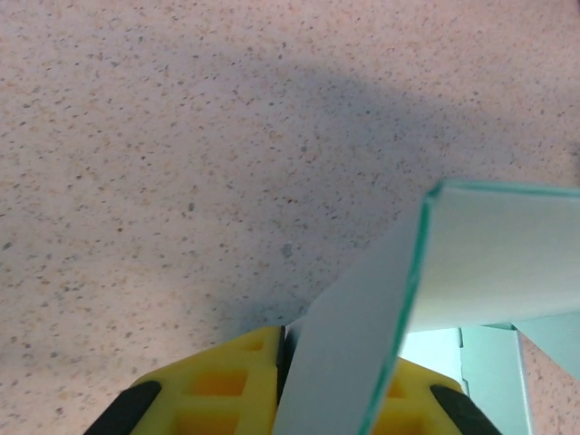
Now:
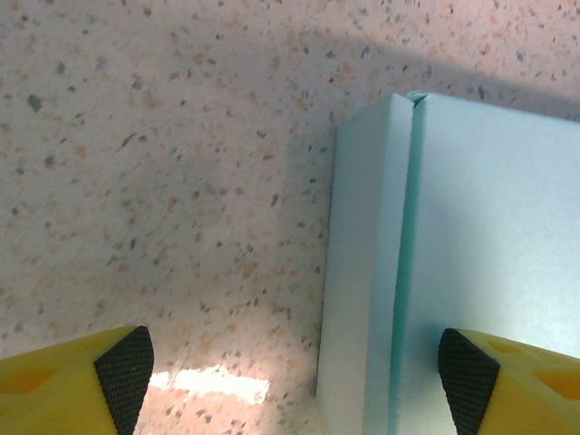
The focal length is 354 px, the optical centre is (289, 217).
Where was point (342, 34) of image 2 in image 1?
[285, 304]
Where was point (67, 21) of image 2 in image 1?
[136, 344]
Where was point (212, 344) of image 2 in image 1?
out of view
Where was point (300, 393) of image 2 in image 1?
out of view
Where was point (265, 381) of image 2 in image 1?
out of view
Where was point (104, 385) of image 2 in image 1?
on the gripper
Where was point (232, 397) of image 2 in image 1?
out of view
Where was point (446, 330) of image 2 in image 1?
on the gripper
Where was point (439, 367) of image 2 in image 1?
on the gripper
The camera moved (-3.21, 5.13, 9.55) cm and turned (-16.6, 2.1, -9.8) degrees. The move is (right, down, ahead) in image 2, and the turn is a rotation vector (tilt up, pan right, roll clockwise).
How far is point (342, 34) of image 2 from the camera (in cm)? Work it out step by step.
Match in image 1: (285, 304)
Lens distortion: small
Corrected for the turn = (285, 304) rotated by (16.6, -2.1, 9.8) degrees = (267, 197)
Shift in y = 197 − 34 = 163 px
Pixels from centre = 197 − 217 = -20 px
Depth = (focal length × move down − pixels from centre × move ahead) ÷ shift = (354 × 5.13 − (-20) × 9.55) ÷ 163 = (1816.02 − (-191)) ÷ 163 = 2007.02 ÷ 163 = 12.3 cm
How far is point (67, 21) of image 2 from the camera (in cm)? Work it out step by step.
Match in image 1: (136, 344)
Lens distortion: small
Corrected for the turn = (136, 344) rotated by (16.6, -2.1, 9.8) degrees = (118, 211)
Shift in y = 211 − 21 = 190 px
Pixels from centre = 211 − 217 = -6 px
Depth = (focal length × move down − pixels from centre × move ahead) ÷ shift = (354 × 5.13 − (-6) × 9.55) ÷ 190 = (1816.02 − (-57.3)) ÷ 190 = 1873.32 ÷ 190 = 9.9 cm
